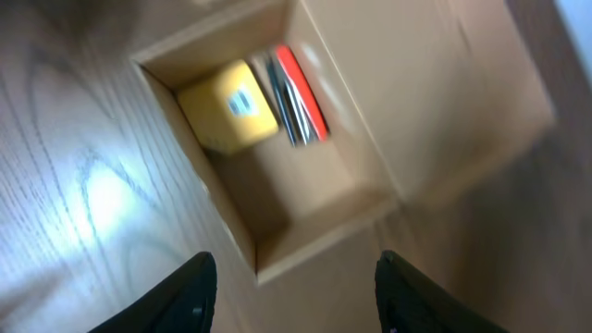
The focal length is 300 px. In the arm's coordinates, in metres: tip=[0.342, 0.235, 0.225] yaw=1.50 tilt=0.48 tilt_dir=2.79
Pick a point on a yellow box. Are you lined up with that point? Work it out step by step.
Yellow box: pixel (223, 103)
Where the gripper would land: (263, 203)
Gap right in the image ~ -0.042 m
Gap up in the image ~ 0.103 m
Image right, in the arm's axes = (cos(yaw), sin(yaw)) = (cos(1.50), sin(1.50)) = (0.071, 0.997)
Image up, in the arm's axes = (-sin(yaw), cos(yaw)) = (-0.997, 0.071)
Move = gap right * image right + gap up * image up = -0.042 * (0.071, 0.997) + 0.103 * (-0.997, 0.071) = (-0.106, -0.035) m
New position = tip + move = (0.342, 0.235) + (-0.106, -0.035) = (0.236, 0.200) m
Distance to move = sqrt((-0.106)**2 + (-0.035)**2) = 0.112 m
Lined up (within 0.02 m)? 0.112 >= 0.02, so no
